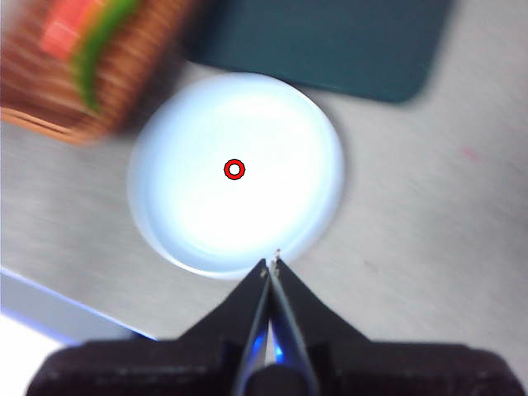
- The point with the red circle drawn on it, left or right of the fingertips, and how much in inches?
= left: 1.4
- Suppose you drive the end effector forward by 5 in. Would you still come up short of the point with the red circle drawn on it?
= Yep
